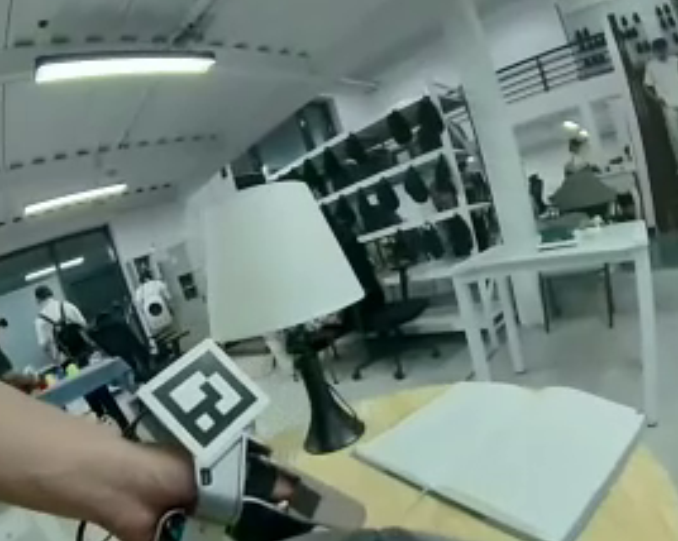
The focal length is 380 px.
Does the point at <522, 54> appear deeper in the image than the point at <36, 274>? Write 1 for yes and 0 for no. 1
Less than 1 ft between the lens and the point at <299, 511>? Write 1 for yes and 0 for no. 1
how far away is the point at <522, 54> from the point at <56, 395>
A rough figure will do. 31 ft.
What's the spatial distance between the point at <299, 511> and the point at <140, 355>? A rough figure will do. 12 ft.
